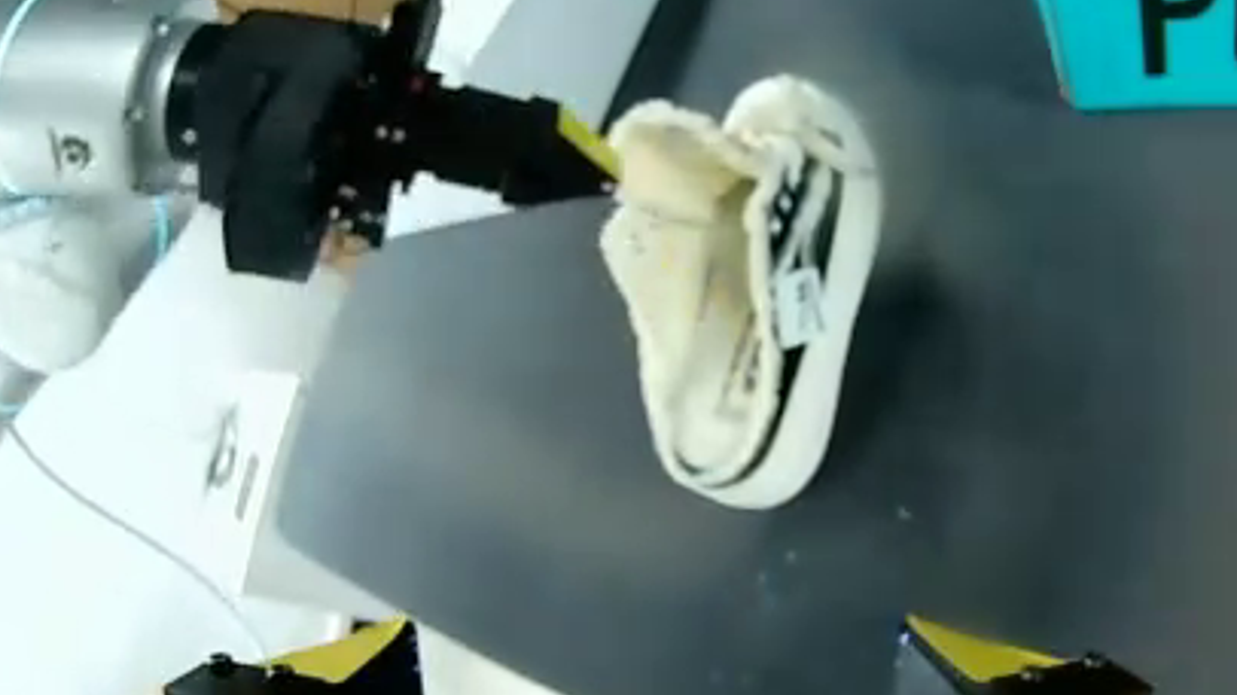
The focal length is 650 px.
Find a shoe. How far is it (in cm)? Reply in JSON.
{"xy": [793, 202], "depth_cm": 29.7}
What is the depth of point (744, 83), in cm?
45.3
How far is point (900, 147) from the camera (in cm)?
35.4
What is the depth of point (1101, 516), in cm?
23.1
